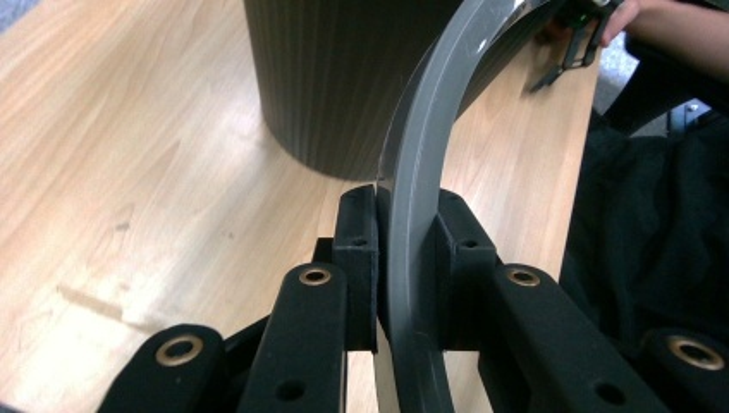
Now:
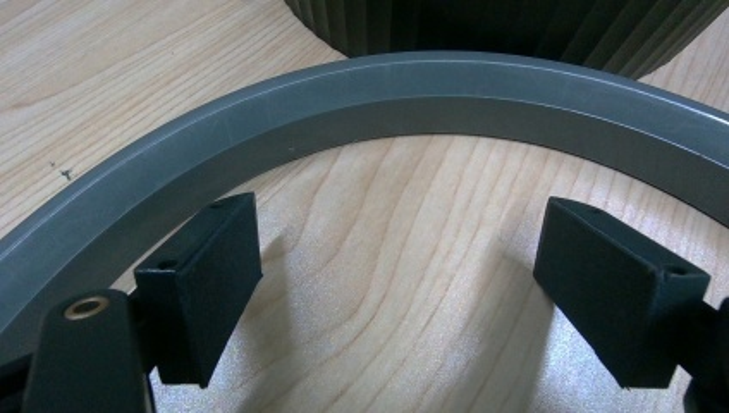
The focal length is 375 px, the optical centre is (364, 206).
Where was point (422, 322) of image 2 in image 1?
hidden
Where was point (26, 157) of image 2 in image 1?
[211, 233]
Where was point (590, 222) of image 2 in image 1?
on the gripper
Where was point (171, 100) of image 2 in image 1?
[253, 200]
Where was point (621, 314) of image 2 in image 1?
on the gripper
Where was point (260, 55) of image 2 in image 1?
[280, 174]
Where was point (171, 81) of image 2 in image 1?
[249, 192]
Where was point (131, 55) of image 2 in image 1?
[227, 182]
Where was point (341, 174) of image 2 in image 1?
[324, 219]
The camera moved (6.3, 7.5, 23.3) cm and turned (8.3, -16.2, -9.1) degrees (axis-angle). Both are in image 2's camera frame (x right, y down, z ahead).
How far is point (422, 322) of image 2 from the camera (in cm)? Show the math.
Same point in image 1: hidden, so can't triangulate
Depth: about 9.6 cm
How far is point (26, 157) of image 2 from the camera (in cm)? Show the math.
Same point in image 1: (211, 233)
Lens distortion: small
Corrected for the turn = (211, 233) rotated by (-8.3, 16.2, 9.1) degrees = (317, 269)
Shift in x = 317 - 26 = 291 px
Pixels from centre = 317 - 364 = -47 px
Depth = (focal length * move right - pixels from centre * move ahead) / shift = (375 * 6.3 - (-47) * 23.3) / 291 = (2362.5 - (-1095.1)) / 291 = 3457.6 / 291 = 11.9 cm
